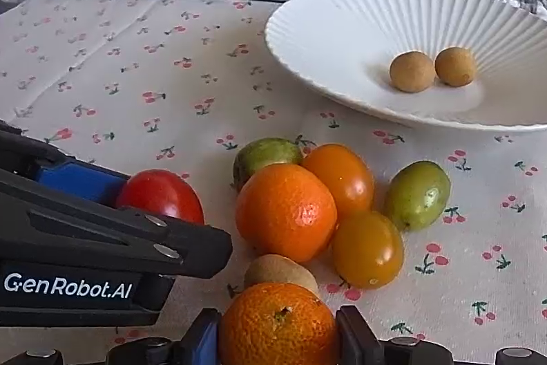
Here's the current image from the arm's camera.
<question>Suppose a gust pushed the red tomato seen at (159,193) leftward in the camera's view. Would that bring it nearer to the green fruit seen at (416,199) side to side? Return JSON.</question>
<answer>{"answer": "no"}</answer>
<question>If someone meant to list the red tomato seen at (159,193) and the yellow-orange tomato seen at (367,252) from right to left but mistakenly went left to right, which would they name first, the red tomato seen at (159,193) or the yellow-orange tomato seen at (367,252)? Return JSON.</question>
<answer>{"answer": "the red tomato"}</answer>
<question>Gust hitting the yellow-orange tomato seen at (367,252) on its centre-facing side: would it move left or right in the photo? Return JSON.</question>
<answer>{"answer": "right"}</answer>
